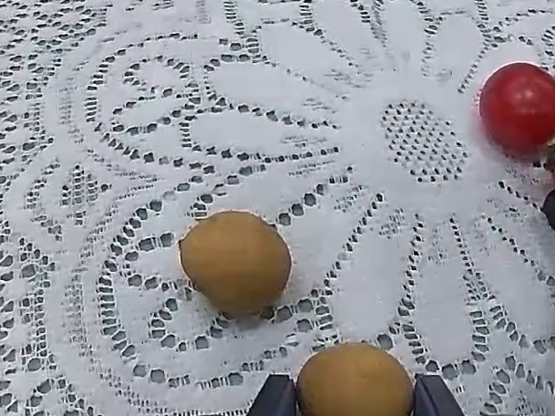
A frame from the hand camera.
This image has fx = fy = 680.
If the photo were rotated 180 degrees, which side would the tomato at (522, 101) end up on, left or right?
a) right
b) left
b

Relative to the tomato at (522, 101), is steering to the right a move toward or away from it?
a) toward
b) away from
a

